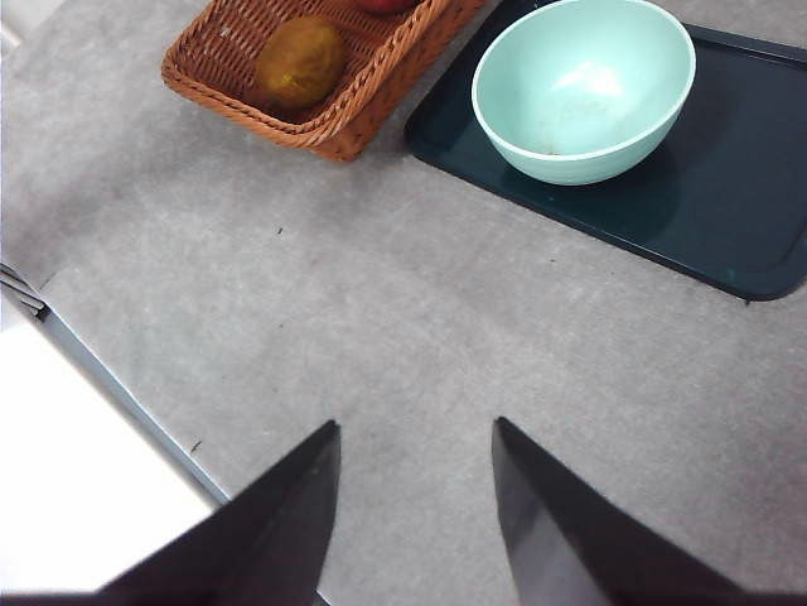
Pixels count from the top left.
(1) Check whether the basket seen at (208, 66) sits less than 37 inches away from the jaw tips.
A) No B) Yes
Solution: B
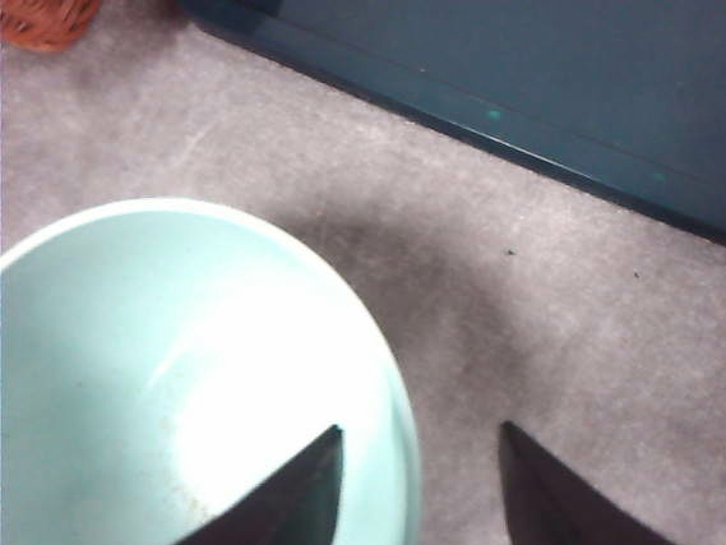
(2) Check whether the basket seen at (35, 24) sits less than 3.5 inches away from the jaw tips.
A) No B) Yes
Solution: A
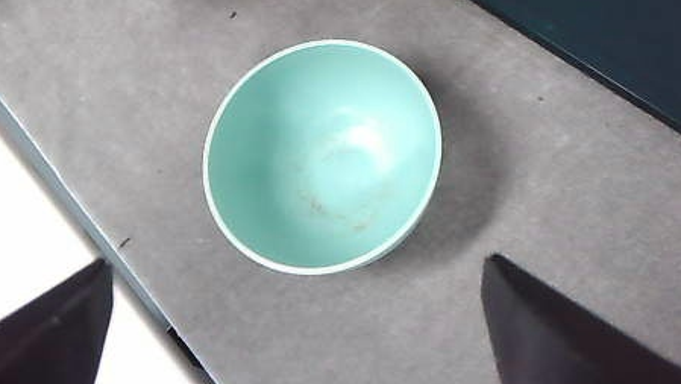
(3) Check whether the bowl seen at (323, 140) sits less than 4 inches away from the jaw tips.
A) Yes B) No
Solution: B
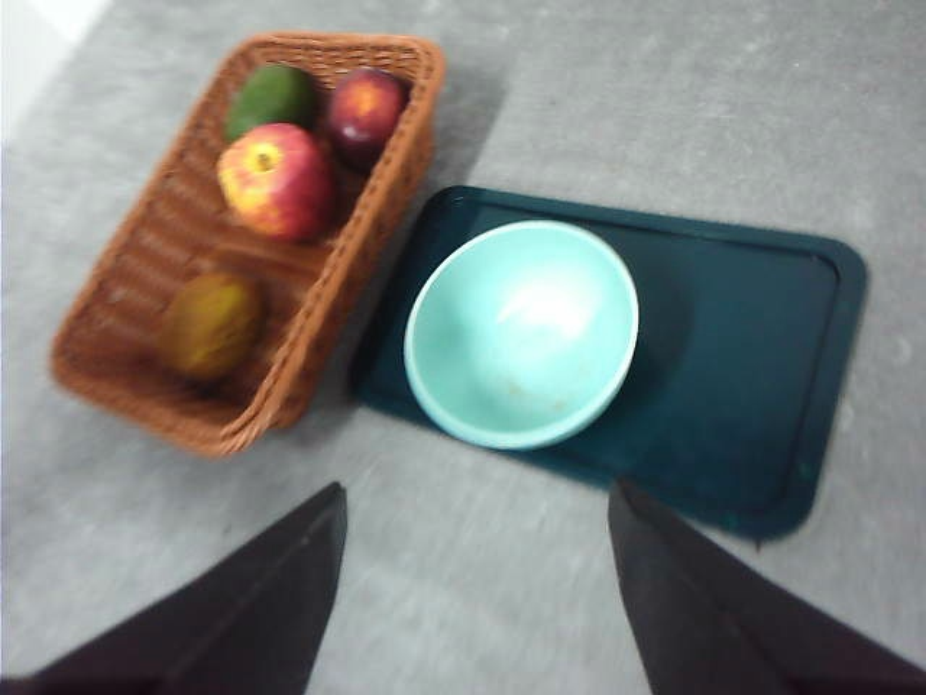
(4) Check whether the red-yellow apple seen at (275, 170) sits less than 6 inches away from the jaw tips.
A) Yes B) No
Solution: B
